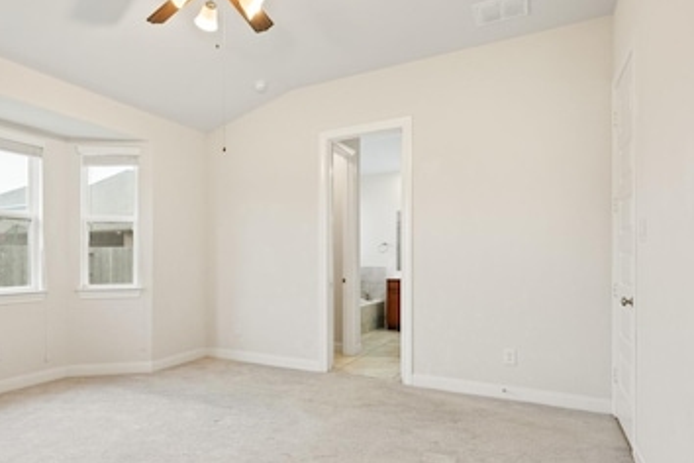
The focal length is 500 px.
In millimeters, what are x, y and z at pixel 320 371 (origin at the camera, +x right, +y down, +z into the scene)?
(-298, 1331, 4775)

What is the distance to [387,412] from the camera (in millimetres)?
3689

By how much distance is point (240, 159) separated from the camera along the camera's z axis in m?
5.20

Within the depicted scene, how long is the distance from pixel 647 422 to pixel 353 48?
3.10 meters

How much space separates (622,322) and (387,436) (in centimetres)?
164

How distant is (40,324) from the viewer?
3.93m

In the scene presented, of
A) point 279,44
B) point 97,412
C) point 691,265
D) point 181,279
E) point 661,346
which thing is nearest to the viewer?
point 691,265

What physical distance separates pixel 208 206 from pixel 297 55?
76.7 inches

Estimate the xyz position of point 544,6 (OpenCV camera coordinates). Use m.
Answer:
(1.24, -1.49, 3.77)

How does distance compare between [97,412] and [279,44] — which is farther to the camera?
[279,44]

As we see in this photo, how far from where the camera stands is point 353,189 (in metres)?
5.94

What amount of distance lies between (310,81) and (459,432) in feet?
10.5

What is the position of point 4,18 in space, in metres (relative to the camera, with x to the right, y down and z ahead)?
(-2.14, -1.34, 2.81)

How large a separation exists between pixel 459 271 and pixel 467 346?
23.6 inches

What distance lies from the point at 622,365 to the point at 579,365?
430mm

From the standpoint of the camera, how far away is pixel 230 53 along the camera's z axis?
13.2 feet

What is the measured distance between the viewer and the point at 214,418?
332 centimetres

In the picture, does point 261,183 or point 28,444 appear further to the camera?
point 261,183

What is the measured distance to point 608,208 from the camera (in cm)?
396

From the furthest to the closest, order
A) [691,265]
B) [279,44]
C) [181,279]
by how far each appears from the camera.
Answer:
[181,279] → [279,44] → [691,265]

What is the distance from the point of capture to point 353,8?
3562 millimetres

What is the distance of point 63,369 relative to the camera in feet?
13.6
